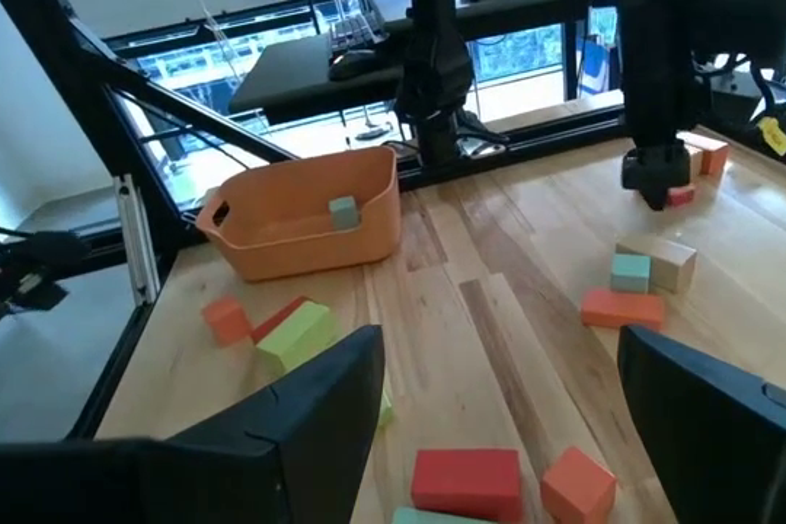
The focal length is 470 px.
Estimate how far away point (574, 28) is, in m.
2.439
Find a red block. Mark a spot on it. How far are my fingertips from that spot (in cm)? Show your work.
Where the fingertips would meet: pixel (507, 343), depth ≈ 10.9 cm
Red block: pixel (467, 479), depth ≈ 26.4 cm
Forward = object depth - fingertip depth = 26.4 - 10.9 = 15.5 cm
Right of the fingertips ≈ -0.7 cm
Down from the fingertips ≈ 10.3 cm
Straight-line distance = sqrt(forward^2 + right^2 + down^2) = sqrt(15.5^2 + (-0.7)^2 + 10.3^2) = 18.6 cm
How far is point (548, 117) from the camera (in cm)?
74.2
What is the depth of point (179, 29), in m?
2.551
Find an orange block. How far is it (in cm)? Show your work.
Pixel: (613, 310)
Edge pixels: (582, 305), (665, 313)
Apparent size = sqrt((665 - 582)^2 + (313 - 305)^2) = 83 px
Physical size ≈ 6.3 cm
Depth = focal length * physical size / apparent size = 470 * 6.3 / 83 = 35.7 cm
